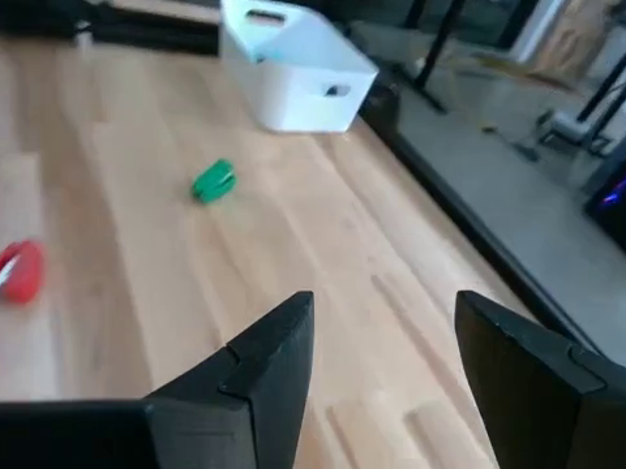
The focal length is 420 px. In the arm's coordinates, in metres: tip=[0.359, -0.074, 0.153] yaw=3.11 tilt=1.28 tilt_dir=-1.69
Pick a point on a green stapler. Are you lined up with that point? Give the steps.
Green stapler: at (214, 181)
Where the gripper would land if lowered straight down: below the image
Offset right in the image ≈ -0.092 m
Offset up in the image ≈ 0.230 m
Image right, in the arm's axes = (cos(yaw), sin(yaw)) = (cos(3.11), sin(3.11)) = (-1.000, 0.032)
Image up, in the arm's axes = (-sin(yaw), cos(yaw)) = (-0.032, -1.000)
Move = offset right × image right + offset up × image up = -0.092 × (-1.000, 0.032) + 0.230 × (-0.032, -1.000) = (0.085, -0.233) m
Target = tip + move = (0.359, -0.074) + (0.085, -0.233) = (0.444, -0.307) m
Distance to move = √(0.085² + (-0.233)²) = 0.248 m
Lined up (within 0.02 m)? 0.248 ≥ 0.02, so no
